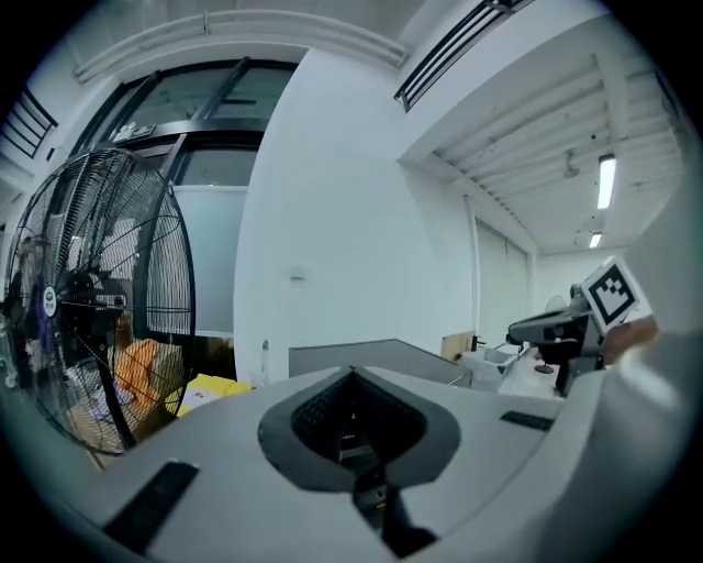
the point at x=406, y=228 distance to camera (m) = 1.3
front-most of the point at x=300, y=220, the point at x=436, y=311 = point at x=300, y=220
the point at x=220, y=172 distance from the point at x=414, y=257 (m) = 1.9
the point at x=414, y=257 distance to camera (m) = 1.3
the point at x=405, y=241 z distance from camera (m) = 1.3
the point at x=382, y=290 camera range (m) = 1.2
